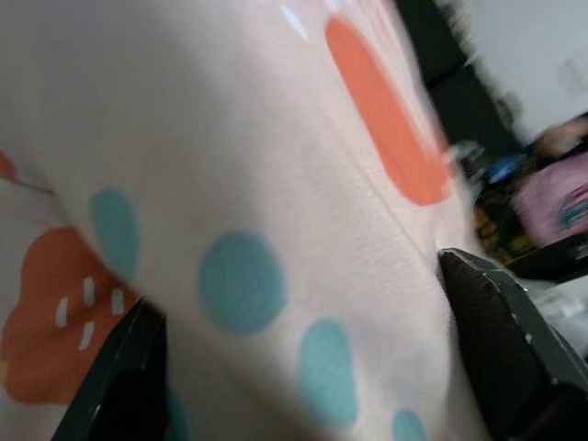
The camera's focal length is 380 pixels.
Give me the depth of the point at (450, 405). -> 7.5 cm
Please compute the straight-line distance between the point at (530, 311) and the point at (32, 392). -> 11.0 cm
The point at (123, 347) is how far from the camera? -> 6.8 cm
